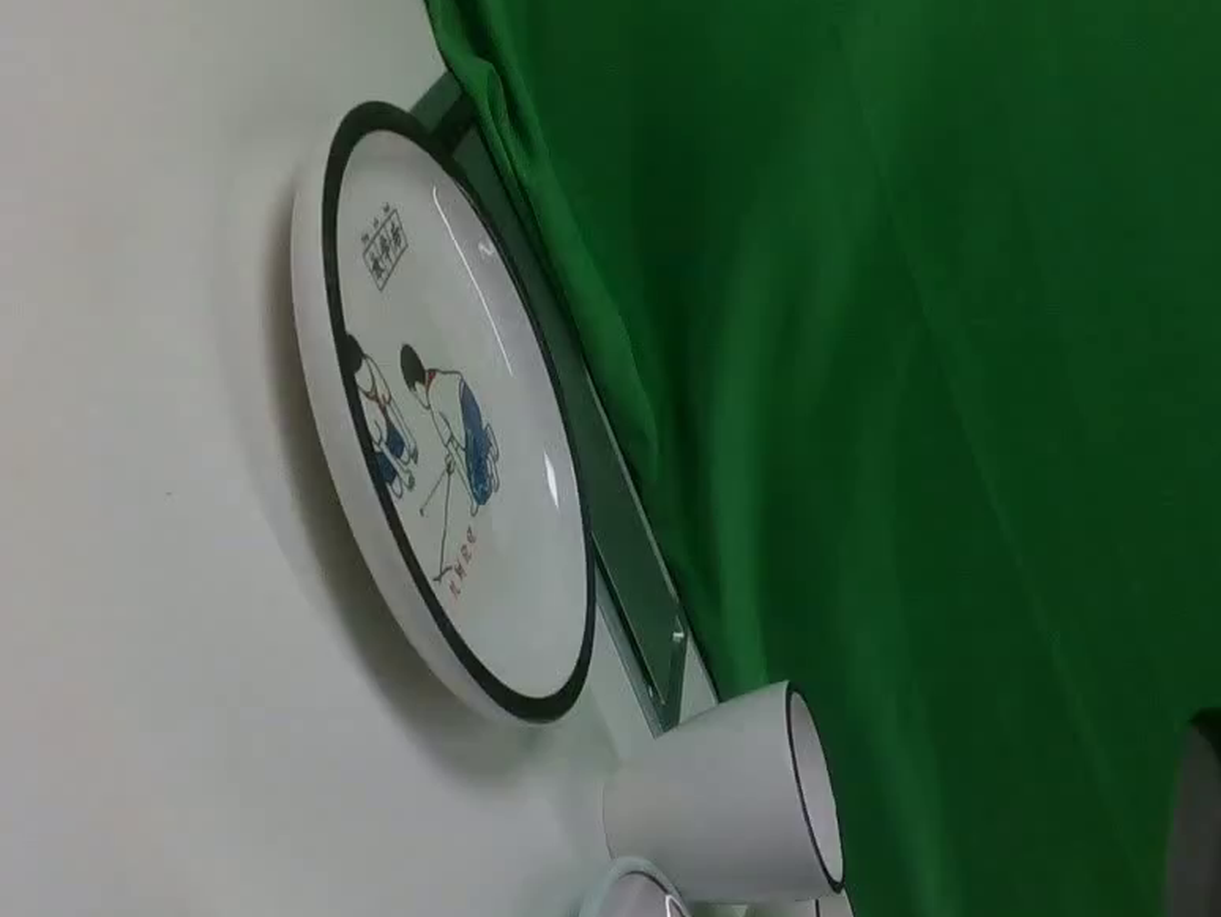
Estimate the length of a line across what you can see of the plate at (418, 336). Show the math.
Real span ≈ 17.7 cm
Edge pixels: (347, 114), (534, 722)
Span in pixels = √((534 − 347)² + (722 − 114)²) = 636 px
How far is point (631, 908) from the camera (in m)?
0.474
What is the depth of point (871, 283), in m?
0.660
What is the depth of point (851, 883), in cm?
82.7
